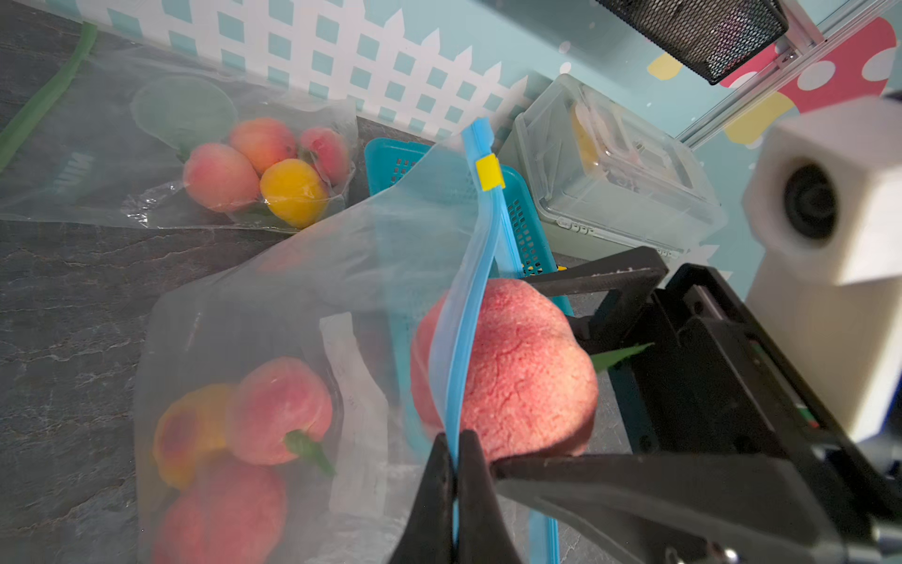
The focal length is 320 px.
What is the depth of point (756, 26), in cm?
37.6
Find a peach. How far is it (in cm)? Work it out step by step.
Position in the image: (221, 179)
Edges: (206, 207), (238, 152)
Size in pixels = sqrt((238 - 206)^2 + (207 - 152)^2) = 64 px
Actual size ≈ 6.7 cm
Distance = focal length * actual size / size in pixels = 320 * 6.7 / 64 = 33.5 cm
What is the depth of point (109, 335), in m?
0.284
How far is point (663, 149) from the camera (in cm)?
59.0
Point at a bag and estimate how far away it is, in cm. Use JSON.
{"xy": [145, 104], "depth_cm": 38.0}
